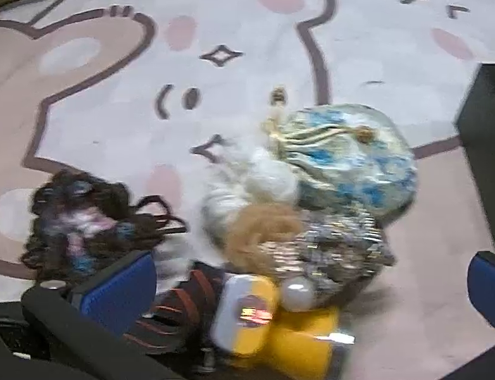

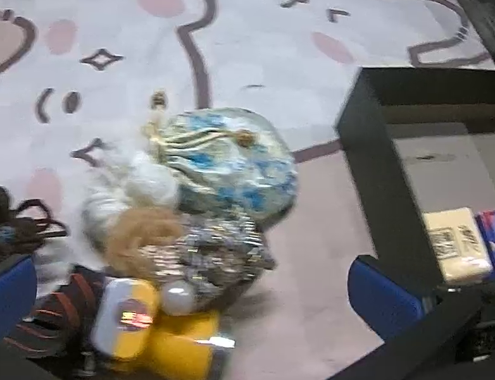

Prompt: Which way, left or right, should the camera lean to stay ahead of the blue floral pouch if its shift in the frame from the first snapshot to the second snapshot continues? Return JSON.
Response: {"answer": "left"}

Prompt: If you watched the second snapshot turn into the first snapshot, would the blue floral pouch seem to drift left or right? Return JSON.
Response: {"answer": "right"}

